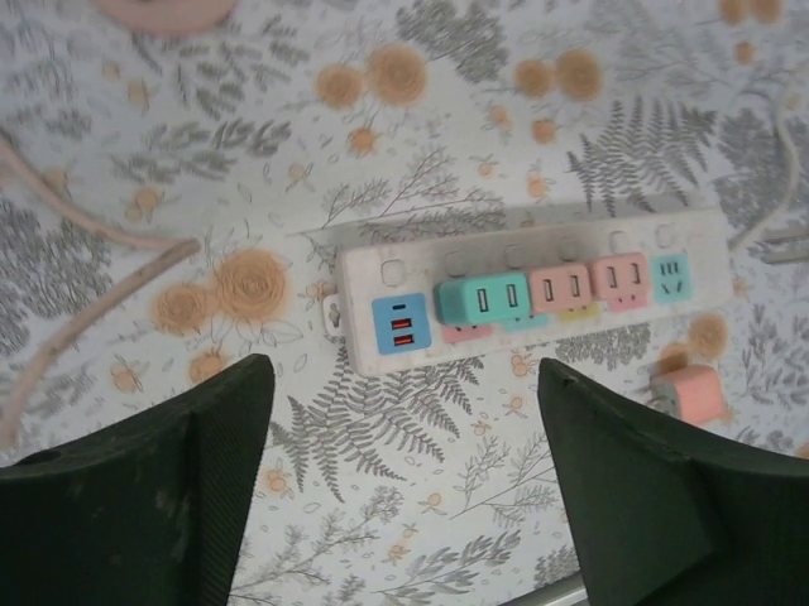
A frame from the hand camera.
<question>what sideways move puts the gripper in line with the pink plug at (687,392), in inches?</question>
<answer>right 8.4 in</answer>
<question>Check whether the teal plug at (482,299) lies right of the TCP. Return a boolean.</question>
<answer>true</answer>
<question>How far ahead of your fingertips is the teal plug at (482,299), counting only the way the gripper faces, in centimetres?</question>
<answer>9.3 cm</answer>
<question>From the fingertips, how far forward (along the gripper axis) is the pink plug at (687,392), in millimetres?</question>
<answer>109 mm</answer>
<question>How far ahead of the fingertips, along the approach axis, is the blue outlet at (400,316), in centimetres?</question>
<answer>10.7 cm</answer>
